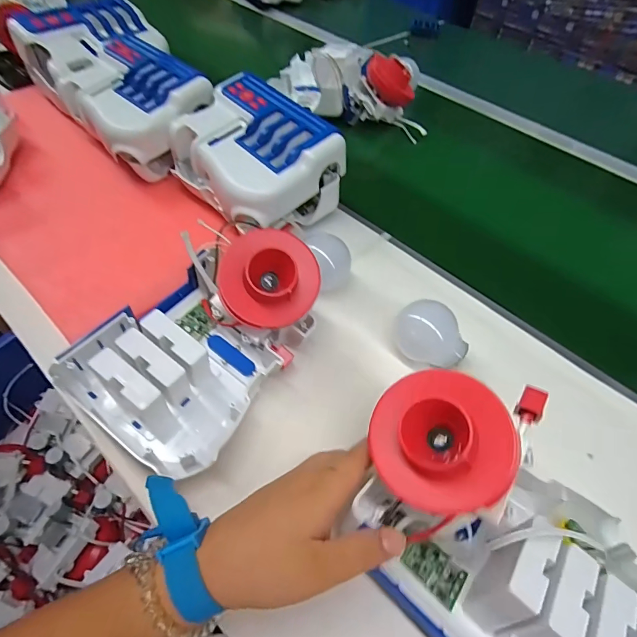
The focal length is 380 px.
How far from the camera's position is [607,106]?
1070mm

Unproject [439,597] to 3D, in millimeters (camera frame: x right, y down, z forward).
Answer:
(82, 187, 258)

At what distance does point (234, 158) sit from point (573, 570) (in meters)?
0.446

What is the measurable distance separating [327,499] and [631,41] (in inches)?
84.52

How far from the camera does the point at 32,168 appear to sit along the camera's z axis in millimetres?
500

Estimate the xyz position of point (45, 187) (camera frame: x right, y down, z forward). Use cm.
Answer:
(-34.4, -16.6, 48.4)

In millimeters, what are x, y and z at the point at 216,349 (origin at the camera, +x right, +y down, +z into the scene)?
(-95, 29, 359)

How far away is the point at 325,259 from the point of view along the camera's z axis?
40.2 centimetres

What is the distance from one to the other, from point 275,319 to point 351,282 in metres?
0.142

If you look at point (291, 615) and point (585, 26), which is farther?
point (585, 26)

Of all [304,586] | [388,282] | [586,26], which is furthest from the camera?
[586,26]

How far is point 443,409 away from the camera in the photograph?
0.787ft

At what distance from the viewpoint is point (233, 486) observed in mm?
306

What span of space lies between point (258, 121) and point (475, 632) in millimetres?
492

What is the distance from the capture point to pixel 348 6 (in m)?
1.140

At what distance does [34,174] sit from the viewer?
1.624 feet

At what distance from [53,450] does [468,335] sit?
58.0cm

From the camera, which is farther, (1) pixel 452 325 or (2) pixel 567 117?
(2) pixel 567 117

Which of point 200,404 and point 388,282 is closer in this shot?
point 200,404

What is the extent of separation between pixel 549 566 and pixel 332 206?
0.393 m

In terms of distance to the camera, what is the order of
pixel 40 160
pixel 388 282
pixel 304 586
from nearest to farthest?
1. pixel 304 586
2. pixel 388 282
3. pixel 40 160

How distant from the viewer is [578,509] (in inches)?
11.70

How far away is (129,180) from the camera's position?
0.504 m
